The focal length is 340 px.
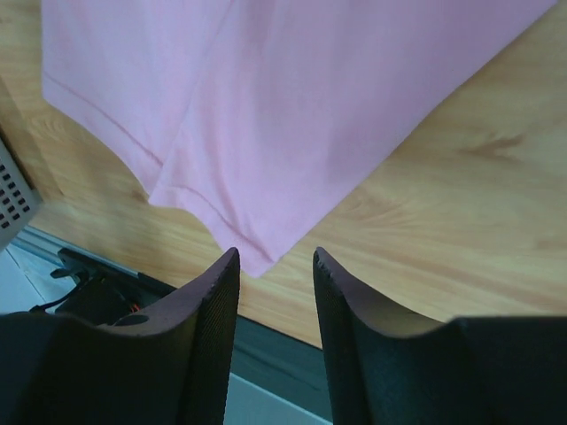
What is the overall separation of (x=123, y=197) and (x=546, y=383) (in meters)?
0.33

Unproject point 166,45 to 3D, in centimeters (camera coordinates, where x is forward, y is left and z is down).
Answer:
(19.3, 6.4, -9.4)

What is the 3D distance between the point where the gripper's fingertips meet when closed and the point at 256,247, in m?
0.11

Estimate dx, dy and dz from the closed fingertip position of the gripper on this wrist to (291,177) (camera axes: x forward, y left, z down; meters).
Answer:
(0.054, -0.008, -0.040)

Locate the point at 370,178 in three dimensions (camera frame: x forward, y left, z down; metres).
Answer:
(0.178, -0.047, -0.017)

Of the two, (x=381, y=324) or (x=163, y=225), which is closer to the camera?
(x=381, y=324)

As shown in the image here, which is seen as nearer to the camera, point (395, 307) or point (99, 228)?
point (395, 307)

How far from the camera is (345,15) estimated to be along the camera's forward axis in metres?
0.14

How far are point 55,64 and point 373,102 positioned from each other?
236 mm

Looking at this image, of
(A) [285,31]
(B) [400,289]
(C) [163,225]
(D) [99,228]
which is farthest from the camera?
(D) [99,228]

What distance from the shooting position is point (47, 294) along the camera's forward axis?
0.64 metres

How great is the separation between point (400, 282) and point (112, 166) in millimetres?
244

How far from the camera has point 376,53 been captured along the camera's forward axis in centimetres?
14.3

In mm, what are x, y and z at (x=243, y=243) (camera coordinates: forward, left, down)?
(262, 28, 24)

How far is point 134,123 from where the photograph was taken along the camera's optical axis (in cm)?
24.4

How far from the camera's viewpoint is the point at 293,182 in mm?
205

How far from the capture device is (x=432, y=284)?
7.78 inches

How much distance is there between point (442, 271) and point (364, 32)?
130mm

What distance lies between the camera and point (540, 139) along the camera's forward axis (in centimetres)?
13.2

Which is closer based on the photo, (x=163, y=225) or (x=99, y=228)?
(x=163, y=225)

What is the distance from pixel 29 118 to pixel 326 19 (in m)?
0.30

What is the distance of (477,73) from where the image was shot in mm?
130

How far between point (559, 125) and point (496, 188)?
33 mm

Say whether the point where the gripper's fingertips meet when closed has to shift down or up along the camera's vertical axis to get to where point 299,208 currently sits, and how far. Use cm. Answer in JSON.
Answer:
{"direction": "up", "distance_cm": 2.2}

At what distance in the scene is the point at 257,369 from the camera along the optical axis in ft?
1.22

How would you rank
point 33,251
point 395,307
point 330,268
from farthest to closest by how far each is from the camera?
1. point 33,251
2. point 330,268
3. point 395,307

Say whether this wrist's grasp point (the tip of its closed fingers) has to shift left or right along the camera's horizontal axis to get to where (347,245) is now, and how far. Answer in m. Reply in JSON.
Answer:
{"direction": "right", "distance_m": 0.043}
